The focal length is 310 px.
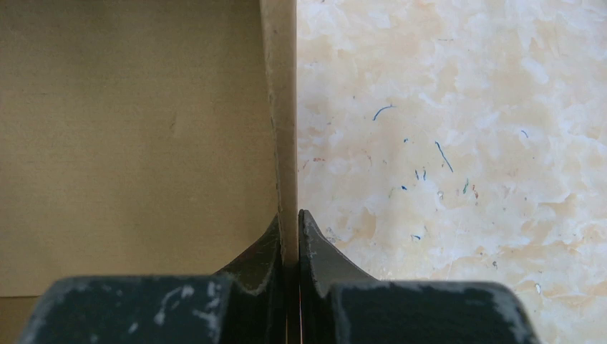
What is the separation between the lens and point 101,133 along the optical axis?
13.2cm

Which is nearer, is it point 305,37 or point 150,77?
point 150,77

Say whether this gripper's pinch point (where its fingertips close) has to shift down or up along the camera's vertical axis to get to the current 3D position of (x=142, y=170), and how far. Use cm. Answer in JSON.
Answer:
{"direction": "up", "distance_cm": 2.2}

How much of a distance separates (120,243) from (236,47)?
12.1 centimetres

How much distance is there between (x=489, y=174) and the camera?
219 mm

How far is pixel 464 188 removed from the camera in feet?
0.708

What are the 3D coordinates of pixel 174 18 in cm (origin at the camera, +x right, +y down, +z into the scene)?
(-4.7, -5.6, 11.1)

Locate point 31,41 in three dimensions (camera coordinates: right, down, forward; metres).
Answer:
(-0.102, -0.050, 0.115)

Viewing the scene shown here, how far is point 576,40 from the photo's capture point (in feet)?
0.824

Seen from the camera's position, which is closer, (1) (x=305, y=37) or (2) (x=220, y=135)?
(2) (x=220, y=135)

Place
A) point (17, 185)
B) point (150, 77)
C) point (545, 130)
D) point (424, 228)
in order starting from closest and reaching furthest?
1. point (150, 77)
2. point (17, 185)
3. point (424, 228)
4. point (545, 130)

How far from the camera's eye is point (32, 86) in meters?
0.123

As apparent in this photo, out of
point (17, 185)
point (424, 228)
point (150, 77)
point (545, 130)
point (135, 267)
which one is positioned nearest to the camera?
point (150, 77)

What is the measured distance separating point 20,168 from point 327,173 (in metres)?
0.166

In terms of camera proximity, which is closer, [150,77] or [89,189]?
[150,77]

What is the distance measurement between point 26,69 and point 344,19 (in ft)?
0.691

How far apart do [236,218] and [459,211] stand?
15.1cm

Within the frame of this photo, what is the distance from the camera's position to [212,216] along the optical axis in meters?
0.154

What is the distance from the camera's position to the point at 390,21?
0.251 meters

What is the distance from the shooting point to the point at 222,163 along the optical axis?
0.139 m

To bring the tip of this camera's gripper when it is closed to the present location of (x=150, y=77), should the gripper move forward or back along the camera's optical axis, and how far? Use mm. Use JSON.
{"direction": "back", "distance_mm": 29}

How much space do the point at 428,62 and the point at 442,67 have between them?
0.011 meters

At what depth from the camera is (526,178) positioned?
21.9 cm

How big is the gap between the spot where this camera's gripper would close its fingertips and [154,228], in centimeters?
7.4

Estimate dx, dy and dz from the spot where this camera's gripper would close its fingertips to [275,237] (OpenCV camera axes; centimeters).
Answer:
(-0.6, 0.1, -4.2)

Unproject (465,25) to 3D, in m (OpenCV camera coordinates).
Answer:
(0.133, -0.122, 0.252)

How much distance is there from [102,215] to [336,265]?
13.1 centimetres
